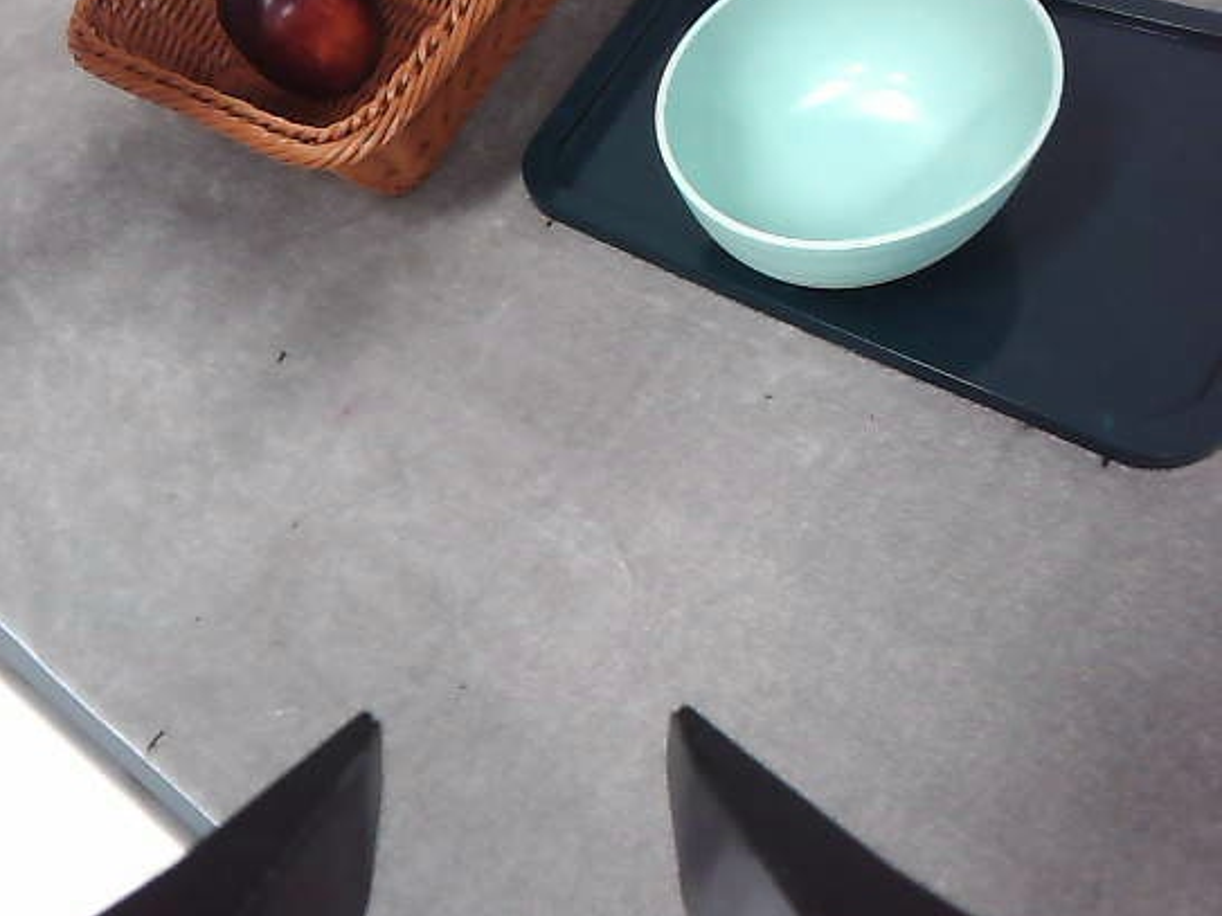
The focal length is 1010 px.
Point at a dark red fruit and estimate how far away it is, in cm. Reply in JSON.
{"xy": [304, 19], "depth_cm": 41.3}
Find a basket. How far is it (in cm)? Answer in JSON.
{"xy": [415, 100], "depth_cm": 36.8}
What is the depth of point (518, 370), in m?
0.383
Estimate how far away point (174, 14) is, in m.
0.464
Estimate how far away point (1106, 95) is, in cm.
35.3
